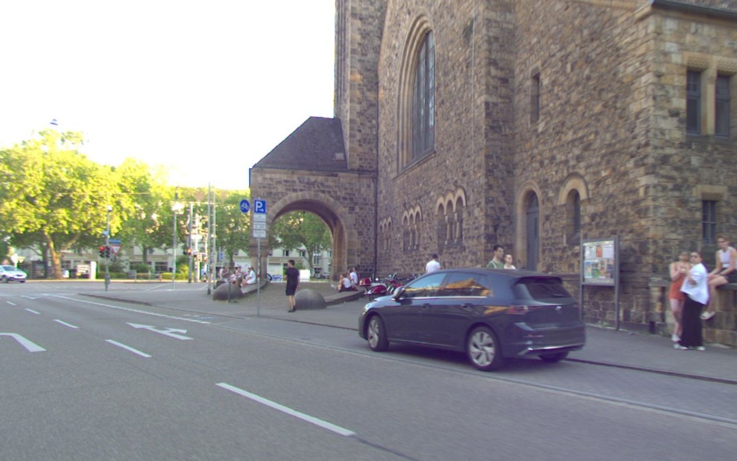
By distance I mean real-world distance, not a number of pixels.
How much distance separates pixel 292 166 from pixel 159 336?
20845 millimetres

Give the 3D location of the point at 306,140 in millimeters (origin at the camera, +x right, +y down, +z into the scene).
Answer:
(-3598, -5201, 35300)

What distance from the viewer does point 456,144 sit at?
2072 centimetres

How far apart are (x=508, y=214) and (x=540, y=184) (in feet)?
6.65

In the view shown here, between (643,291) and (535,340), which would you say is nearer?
(535,340)

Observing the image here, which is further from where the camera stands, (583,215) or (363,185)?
(363,185)

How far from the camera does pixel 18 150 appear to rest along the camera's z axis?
3046 inches

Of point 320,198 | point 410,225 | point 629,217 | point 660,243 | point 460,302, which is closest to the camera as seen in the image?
point 460,302

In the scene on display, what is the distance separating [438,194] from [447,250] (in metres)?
2.44

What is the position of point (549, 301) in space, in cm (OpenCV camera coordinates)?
(253, 95, 781)

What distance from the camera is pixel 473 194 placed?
742 inches

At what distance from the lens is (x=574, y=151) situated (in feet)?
48.4

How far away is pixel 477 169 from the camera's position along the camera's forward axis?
18.6 meters

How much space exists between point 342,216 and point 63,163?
60.5 m

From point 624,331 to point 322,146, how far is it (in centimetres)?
2554

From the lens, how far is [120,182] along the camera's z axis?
81074 millimetres

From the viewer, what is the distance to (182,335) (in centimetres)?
1335

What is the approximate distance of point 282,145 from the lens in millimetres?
34567

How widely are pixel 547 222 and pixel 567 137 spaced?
237 cm

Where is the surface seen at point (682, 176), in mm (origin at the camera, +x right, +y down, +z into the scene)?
(6763, -1129, 11928)

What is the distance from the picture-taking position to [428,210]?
23695 millimetres

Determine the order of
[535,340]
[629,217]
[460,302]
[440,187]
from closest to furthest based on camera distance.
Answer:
1. [535,340]
2. [460,302]
3. [629,217]
4. [440,187]

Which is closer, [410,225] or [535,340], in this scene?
[535,340]
